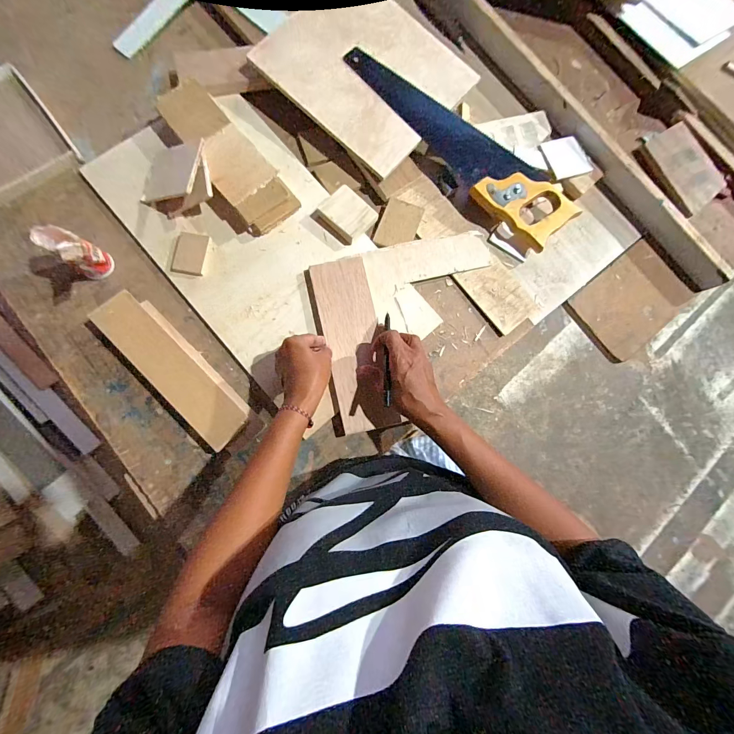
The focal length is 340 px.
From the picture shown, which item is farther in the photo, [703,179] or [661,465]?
[661,465]

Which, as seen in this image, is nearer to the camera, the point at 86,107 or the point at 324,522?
the point at 324,522

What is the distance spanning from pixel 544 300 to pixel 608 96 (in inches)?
14.67

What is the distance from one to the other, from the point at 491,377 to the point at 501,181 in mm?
919

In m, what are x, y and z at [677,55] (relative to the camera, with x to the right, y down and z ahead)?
(0.496, -0.499, 0.542)

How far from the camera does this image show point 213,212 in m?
0.484

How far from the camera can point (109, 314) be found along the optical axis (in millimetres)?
434

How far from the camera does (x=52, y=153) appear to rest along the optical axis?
476 millimetres

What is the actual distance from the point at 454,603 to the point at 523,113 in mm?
689

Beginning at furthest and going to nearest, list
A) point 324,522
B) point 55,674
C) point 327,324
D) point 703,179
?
point 55,674
point 703,179
point 327,324
point 324,522

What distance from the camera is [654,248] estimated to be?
21.75 inches

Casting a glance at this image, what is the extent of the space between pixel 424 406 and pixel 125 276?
0.445 meters

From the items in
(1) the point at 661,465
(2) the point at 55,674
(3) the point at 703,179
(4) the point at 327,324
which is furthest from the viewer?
(1) the point at 661,465

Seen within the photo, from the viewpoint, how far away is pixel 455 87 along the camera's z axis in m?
0.513

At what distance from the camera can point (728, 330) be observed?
143.9cm

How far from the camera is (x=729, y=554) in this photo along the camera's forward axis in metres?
1.305

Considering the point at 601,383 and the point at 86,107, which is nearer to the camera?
the point at 86,107

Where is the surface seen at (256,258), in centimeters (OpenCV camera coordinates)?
(-15.8, -15.5, 48.4)

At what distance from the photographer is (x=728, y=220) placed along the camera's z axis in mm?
545

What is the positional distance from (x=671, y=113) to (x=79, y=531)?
173.3 cm

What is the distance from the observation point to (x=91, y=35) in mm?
514

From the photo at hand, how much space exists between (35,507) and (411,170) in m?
1.385

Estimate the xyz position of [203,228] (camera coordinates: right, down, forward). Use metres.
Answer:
(-0.233, -0.198, 0.483)
